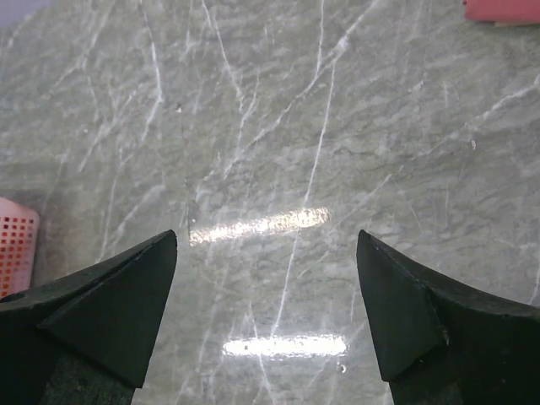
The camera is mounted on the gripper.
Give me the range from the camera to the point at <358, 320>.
about 0.342 m
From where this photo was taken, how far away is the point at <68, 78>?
about 0.553 m
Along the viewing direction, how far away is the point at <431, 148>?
about 0.341 m
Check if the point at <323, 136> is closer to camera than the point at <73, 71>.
yes
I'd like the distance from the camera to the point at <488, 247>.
about 0.311 m
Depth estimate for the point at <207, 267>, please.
about 0.411 m
